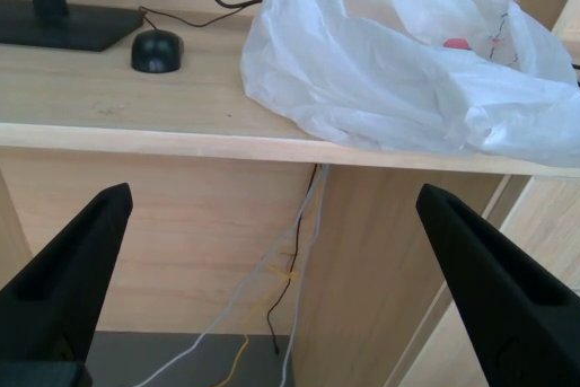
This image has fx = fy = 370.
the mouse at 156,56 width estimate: 5.0 cm
